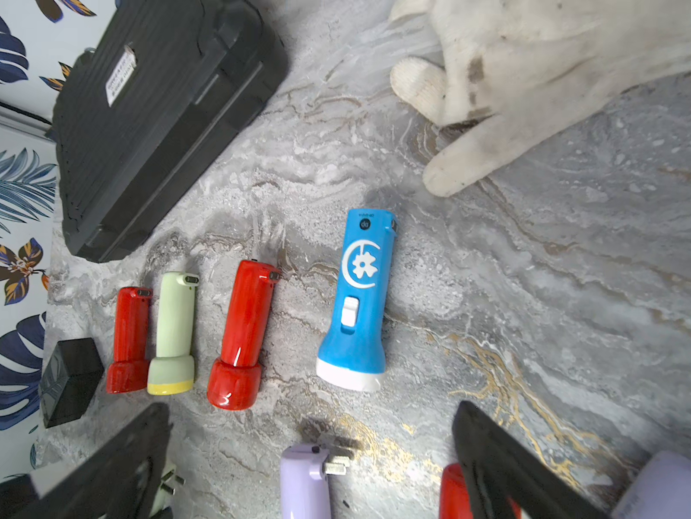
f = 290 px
[request] Can you tell me which is farther away, the spot at pixel <384, 275> or the spot at pixel <145, 113>?
[reply] the spot at pixel <145, 113>
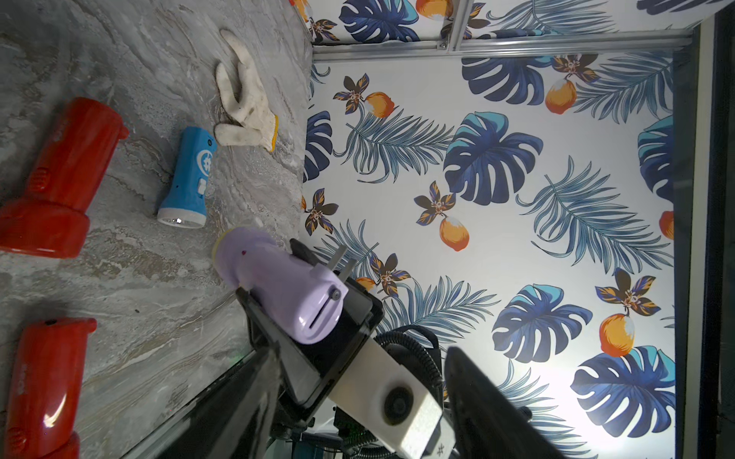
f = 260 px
[request] Can you tell me which is farther away, the spot at pixel <80, 31> or the spot at pixel <475, 253>?
[reply] the spot at pixel <475, 253>
